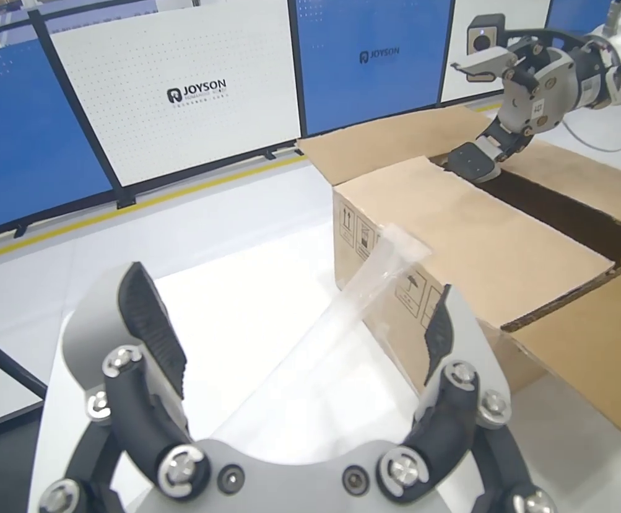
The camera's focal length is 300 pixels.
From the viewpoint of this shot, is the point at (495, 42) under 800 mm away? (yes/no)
yes
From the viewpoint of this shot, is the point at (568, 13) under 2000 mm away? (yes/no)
no
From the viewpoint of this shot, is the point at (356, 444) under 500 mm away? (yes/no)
yes
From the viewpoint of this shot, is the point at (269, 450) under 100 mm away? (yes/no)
no
